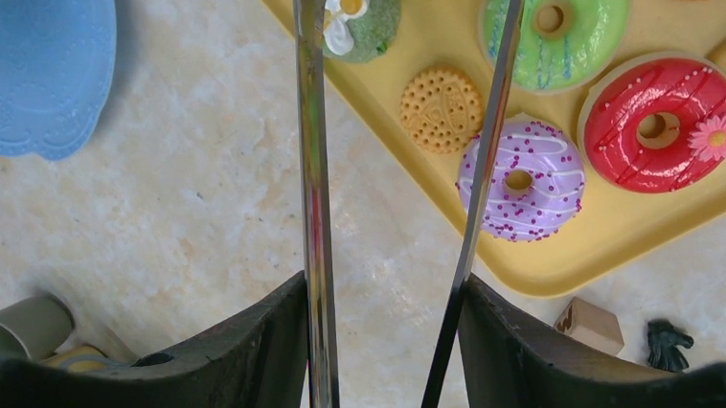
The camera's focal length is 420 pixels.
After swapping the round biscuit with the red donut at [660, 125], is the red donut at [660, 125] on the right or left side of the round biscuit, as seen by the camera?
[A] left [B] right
A
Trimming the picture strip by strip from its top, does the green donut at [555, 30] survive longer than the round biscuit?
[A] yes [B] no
B
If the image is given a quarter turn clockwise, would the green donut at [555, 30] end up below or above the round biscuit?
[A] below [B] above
A
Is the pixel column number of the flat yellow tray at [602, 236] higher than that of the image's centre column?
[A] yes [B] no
A
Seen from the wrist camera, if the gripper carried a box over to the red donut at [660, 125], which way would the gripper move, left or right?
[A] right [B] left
A
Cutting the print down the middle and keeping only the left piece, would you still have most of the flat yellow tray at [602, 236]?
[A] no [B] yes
A
